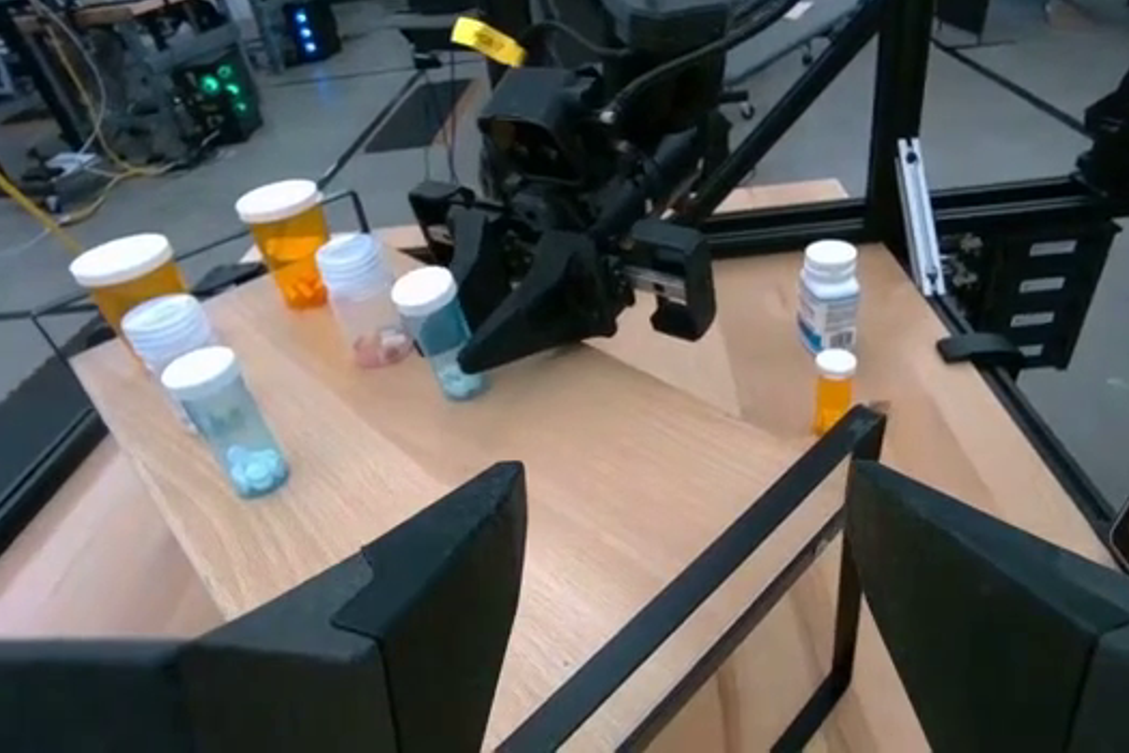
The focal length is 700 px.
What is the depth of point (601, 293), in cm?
33.5
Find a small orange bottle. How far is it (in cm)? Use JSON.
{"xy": [837, 362], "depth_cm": 46.6}
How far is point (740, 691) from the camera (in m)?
0.355
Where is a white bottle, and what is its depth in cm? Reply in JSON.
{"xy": [826, 310], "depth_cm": 54.9}
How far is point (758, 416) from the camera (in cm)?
52.6
